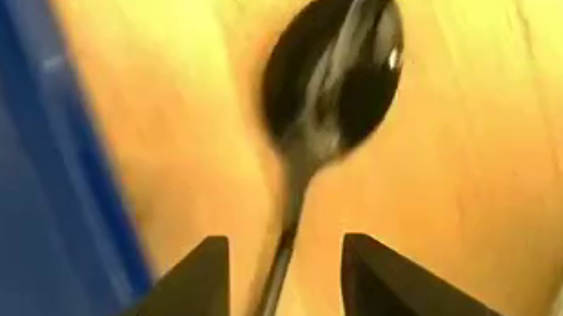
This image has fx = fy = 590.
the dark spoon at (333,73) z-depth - 16cm
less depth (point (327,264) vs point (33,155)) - point (33,155)
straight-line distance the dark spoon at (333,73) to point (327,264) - 6cm
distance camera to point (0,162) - 15cm
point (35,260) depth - 16cm
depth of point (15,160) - 15cm
